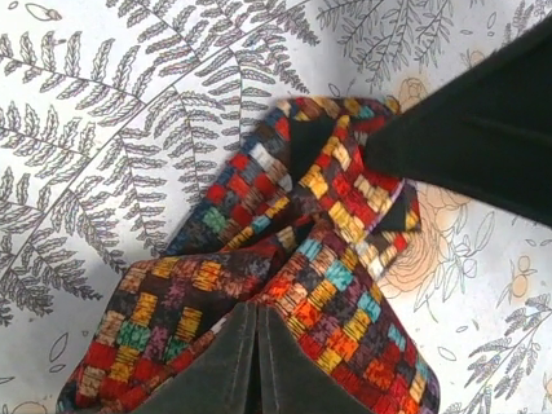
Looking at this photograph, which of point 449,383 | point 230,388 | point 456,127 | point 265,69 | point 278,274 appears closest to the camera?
point 230,388

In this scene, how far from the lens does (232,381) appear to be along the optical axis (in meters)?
0.091

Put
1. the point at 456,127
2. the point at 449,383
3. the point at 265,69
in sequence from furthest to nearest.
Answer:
the point at 449,383 → the point at 265,69 → the point at 456,127

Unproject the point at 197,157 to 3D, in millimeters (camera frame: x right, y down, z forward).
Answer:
(-26, -16, 186)

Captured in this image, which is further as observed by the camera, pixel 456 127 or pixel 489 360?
pixel 489 360

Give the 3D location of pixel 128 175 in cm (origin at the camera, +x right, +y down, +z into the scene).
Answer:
(-4.6, -1.0, 17.4)

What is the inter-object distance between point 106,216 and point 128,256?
1.4 centimetres

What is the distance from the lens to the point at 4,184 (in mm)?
156

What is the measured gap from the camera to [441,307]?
0.241 metres

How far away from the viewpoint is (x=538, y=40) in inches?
5.98

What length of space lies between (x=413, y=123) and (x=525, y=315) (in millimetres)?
141

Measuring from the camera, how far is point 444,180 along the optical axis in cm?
18.3

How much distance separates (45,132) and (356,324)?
10.5cm

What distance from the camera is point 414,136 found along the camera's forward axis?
0.600 ft

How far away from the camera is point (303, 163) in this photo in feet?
0.645

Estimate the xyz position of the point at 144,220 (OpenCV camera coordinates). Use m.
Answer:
(-0.042, 0.004, 0.176)

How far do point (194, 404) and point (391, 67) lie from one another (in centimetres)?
18.0

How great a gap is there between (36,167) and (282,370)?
104 millimetres

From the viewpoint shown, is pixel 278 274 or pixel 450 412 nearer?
pixel 278 274

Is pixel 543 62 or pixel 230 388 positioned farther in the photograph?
pixel 543 62

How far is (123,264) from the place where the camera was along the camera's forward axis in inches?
6.80

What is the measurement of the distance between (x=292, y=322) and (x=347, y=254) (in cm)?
2.9

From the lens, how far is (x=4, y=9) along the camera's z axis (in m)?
0.158
